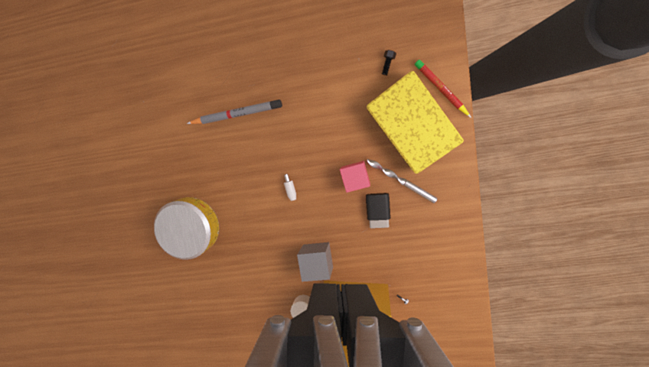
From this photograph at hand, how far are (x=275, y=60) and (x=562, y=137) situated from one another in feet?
3.903

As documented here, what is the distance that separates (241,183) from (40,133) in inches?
12.85

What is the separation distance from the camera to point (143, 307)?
51.7 cm

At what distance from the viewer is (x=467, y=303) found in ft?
1.444

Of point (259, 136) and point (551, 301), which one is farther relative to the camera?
point (551, 301)

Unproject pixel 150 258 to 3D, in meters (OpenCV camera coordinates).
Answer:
(-0.271, 0.117, 0.500)

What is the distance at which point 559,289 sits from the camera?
125.8cm

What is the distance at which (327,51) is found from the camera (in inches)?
16.18

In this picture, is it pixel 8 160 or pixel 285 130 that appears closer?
pixel 285 130

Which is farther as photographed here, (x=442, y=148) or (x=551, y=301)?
(x=551, y=301)

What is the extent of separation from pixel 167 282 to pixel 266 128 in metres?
0.292

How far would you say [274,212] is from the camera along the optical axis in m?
0.458

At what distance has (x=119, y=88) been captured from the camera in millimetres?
460

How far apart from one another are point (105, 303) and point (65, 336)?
0.109 m

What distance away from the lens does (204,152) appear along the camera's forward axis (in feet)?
1.502

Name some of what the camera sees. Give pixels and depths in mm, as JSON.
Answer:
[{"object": "pen", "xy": [441, 86], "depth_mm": 391}, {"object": "sponge", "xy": [414, 122], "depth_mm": 377}, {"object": "cube", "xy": [354, 177], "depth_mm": 402}, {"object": "plug", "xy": [378, 209], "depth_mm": 423}, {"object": "bolt", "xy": [389, 57], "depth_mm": 393}]

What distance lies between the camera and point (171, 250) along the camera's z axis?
45.2cm

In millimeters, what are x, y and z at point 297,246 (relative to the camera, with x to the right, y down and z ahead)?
(-39, 91, 462)
